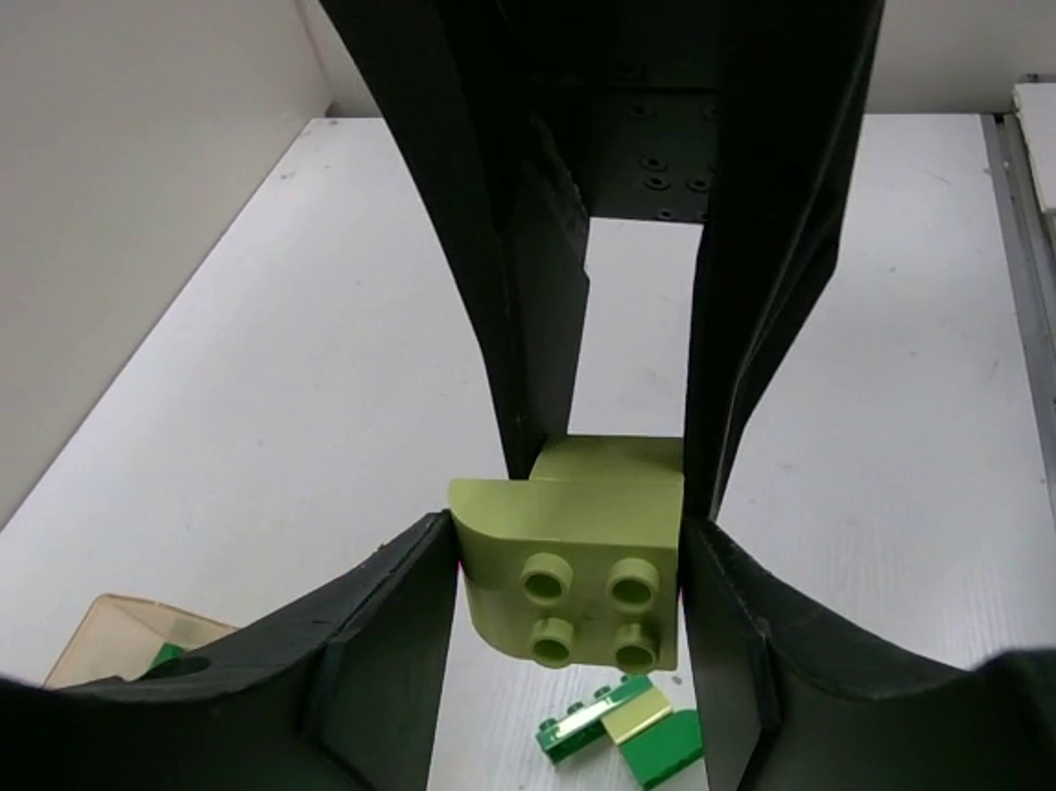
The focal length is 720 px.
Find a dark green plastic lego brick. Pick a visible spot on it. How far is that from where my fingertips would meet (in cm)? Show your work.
Where the fingertips would meet: pixel (566, 531), depth: about 14.9 cm
Dark green plastic lego brick: pixel (660, 751), depth: about 32.9 cm
Ahead = object depth - fingertip depth = 32.9 - 14.9 = 18.0 cm
Right of the fingertips: about 3.6 cm
Down from the fingertips: about 12.0 cm
Total distance = sqrt(ahead^2 + right^2 + down^2) = sqrt(18.0^2 + 3.6^2 + 12.0^2) = 21.9 cm
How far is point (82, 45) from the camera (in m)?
0.539
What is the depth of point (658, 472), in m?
0.145
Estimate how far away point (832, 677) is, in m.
0.067
